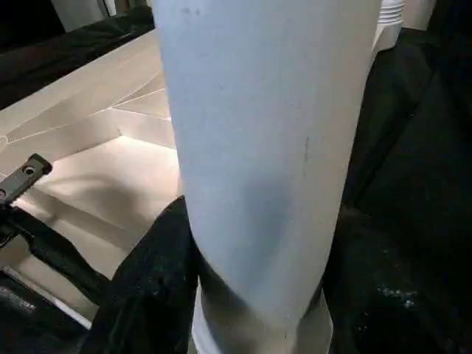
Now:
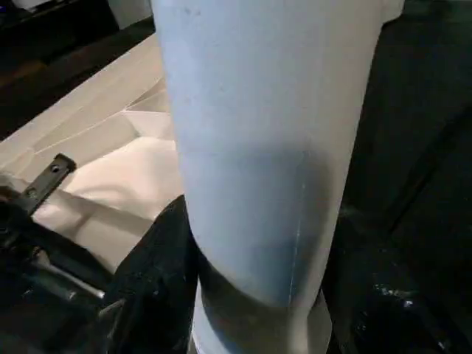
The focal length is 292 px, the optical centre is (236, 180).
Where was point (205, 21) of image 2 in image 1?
moved
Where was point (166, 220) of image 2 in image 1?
on the gripper
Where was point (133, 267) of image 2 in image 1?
on the gripper
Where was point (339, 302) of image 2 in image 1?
on the gripper
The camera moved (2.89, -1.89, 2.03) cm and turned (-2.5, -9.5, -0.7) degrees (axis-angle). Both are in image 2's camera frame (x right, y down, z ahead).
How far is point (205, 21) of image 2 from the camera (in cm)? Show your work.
Same point in image 1: it moved, so can't triangulate
Depth ≈ 4.5 cm
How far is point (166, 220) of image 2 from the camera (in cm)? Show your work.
Same point in image 1: it moves with the camera, so can't triangulate
Depth ≈ 7.6 cm
